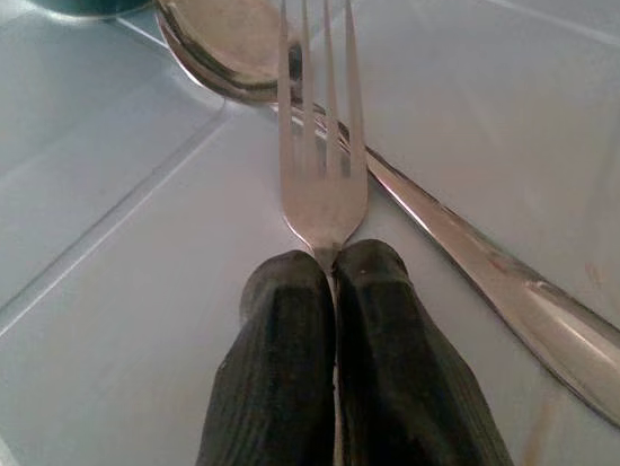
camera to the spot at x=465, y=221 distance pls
About 11.5 centimeters.

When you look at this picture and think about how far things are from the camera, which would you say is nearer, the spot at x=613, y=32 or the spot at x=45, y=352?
The spot at x=45, y=352 is closer to the camera.

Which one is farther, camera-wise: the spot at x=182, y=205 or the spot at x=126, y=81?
The spot at x=126, y=81 is more distant.

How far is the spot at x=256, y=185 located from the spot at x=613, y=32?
Roughly 14.9 centimeters.

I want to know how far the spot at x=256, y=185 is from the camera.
I'd estimate 12.1 centimeters.

